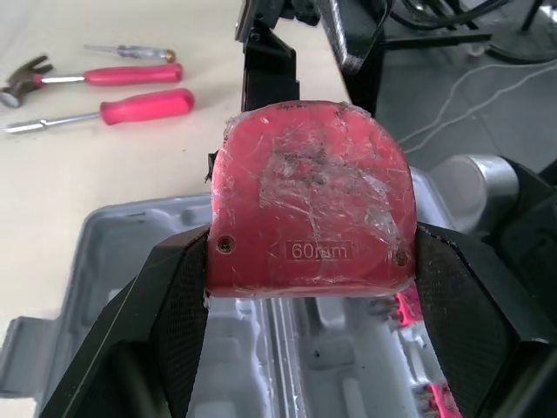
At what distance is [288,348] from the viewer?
0.181 metres

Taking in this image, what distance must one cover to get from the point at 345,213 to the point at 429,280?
0.090 feet

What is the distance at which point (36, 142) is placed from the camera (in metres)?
0.313

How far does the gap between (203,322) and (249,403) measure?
114 mm

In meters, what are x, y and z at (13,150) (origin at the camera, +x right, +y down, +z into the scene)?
(-0.242, -0.053, 0.308)

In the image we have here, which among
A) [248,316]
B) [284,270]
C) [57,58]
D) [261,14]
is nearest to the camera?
[284,270]

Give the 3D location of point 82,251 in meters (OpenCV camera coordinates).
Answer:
(-0.128, 0.027, 0.221)

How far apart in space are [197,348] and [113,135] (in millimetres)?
287

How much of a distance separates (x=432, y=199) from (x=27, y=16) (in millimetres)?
576

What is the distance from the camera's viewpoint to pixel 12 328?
7.04 inches

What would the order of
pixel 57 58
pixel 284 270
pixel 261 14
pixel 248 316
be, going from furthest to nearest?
pixel 57 58 → pixel 248 316 → pixel 261 14 → pixel 284 270

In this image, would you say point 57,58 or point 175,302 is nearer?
point 175,302

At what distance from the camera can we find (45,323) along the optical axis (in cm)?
18.8

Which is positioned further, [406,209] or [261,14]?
[261,14]

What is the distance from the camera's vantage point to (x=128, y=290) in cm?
6.8

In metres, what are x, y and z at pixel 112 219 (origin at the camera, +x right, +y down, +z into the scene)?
(-0.116, 0.007, 0.238)

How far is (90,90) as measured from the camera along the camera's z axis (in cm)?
35.6

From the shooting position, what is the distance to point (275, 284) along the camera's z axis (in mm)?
88

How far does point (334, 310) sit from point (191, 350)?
13.1 centimetres

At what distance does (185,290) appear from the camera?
0.251ft

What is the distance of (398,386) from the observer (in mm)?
180

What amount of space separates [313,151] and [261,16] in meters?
0.105

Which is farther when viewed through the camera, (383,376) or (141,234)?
(141,234)
